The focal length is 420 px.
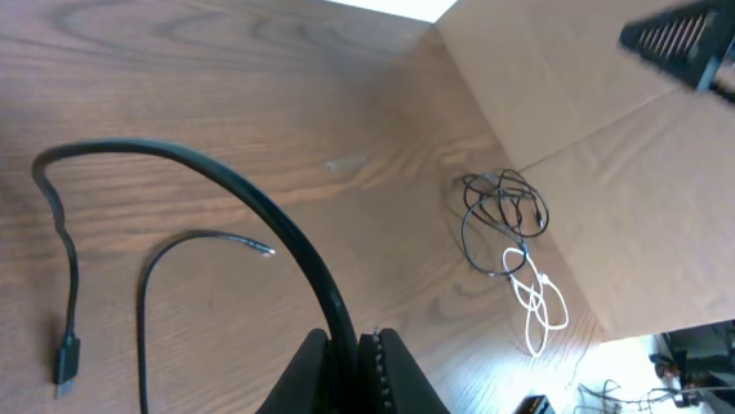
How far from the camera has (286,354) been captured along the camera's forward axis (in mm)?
413

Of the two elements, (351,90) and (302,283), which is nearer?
(302,283)

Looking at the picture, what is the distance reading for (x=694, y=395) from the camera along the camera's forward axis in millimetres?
2815

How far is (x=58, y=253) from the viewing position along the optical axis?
320 mm

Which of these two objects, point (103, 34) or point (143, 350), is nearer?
point (143, 350)

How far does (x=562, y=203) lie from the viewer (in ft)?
2.958

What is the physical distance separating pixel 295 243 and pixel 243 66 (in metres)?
0.500

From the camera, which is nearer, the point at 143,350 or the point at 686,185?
the point at 143,350

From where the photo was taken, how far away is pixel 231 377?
36.9 centimetres

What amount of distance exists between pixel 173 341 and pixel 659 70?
432mm

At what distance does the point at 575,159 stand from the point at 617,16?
0.270m

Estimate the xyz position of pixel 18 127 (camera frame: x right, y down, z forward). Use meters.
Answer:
(-0.292, -0.067, 0.338)

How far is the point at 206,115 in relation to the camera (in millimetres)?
468

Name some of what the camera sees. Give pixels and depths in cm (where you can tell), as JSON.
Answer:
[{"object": "cardboard wall", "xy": [610, 151], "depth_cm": 82.5}, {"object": "table", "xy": [196, 50], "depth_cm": 49.6}, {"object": "black cable", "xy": [215, 174]}, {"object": "small plug", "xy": [66, 359], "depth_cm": 29.6}]

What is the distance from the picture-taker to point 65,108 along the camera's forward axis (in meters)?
0.368

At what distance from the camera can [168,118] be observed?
43.4 centimetres

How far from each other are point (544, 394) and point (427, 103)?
0.542 meters

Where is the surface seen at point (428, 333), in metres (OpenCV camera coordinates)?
(0.080, 0.166, 0.555)
